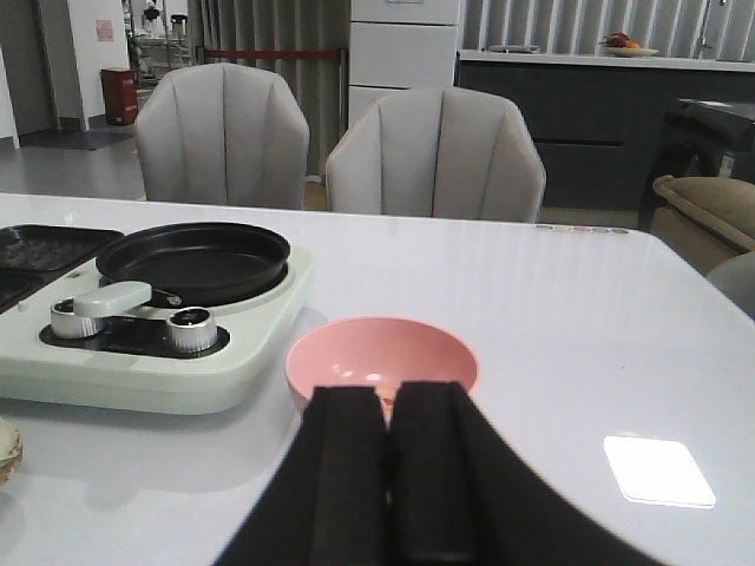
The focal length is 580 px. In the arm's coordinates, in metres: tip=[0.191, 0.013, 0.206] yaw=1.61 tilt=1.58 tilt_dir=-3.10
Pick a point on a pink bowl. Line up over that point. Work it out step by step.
Pink bowl: at (381, 353)
Going straight down, the gripper lands at: (389, 428)
Gap right in the image ≈ -0.003 m
Gap up in the image ≈ 0.293 m
Image right, in the arm's axes = (cos(yaw), sin(yaw)) = (cos(1.61), sin(1.61)) = (-0.039, 0.999)
Image up, in the arm's axes = (-sin(yaw), cos(yaw)) = (-0.999, -0.039)
Move = gap right × image right + gap up × image up = -0.003 × (-0.039, 0.999) + 0.293 × (-0.999, -0.039) = (-0.293, -0.014) m
New position = tip + move = (0.191, 0.013) + (-0.293, -0.014) = (-0.102, -0.001) m
Length of the move = √((-0.293)² + (-0.014)²) = 0.293 m
Lined up before the move (within 0.02 m)? 0.293 ≥ 0.02, so no
